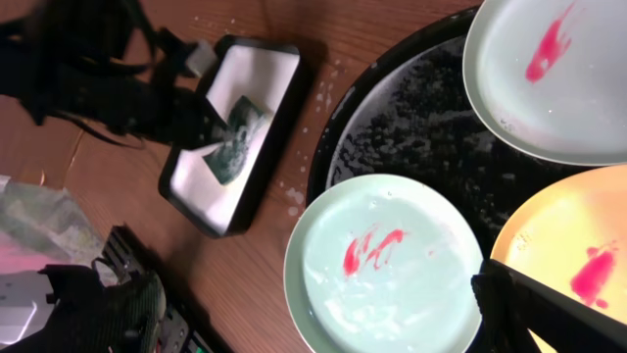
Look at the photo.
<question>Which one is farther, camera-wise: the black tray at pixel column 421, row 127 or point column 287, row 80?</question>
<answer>Point column 287, row 80.</answer>
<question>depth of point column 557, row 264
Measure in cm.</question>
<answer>Around 23.5 cm.</answer>
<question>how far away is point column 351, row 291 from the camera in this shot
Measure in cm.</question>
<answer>Around 31.4 cm.</answer>
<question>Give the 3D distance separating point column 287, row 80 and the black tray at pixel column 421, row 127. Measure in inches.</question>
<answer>Around 7.4 in.</answer>
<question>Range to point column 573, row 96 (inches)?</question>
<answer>Around 9.7 in.</answer>
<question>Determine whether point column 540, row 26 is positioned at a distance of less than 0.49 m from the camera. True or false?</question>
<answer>True.</answer>
